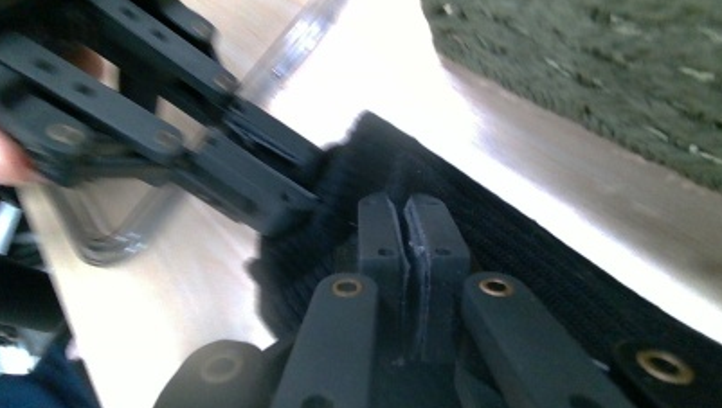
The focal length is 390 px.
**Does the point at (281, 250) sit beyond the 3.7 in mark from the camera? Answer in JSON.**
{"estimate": true}

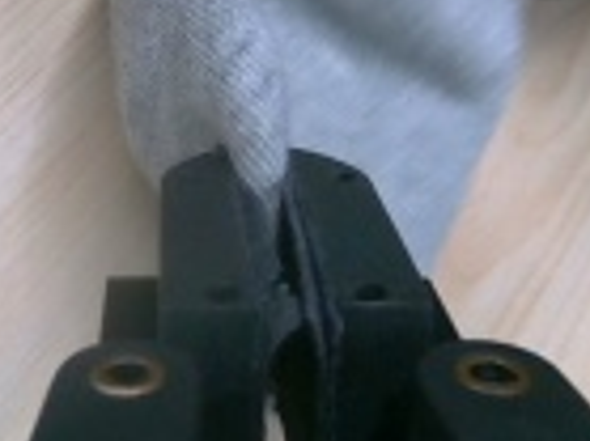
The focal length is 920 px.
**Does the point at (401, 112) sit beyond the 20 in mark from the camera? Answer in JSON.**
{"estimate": false}

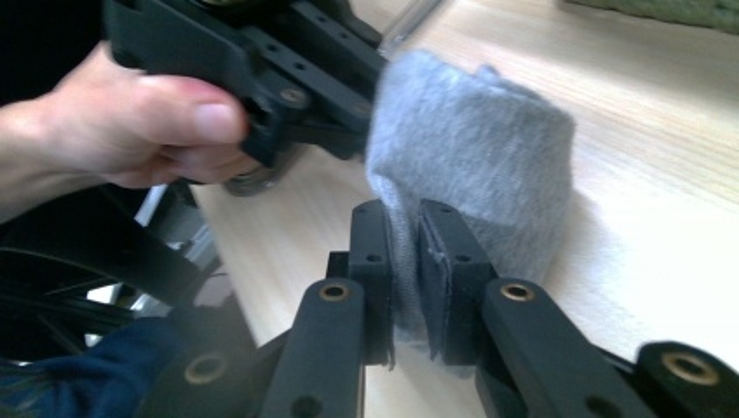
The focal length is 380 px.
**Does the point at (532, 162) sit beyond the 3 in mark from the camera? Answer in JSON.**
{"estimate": true}

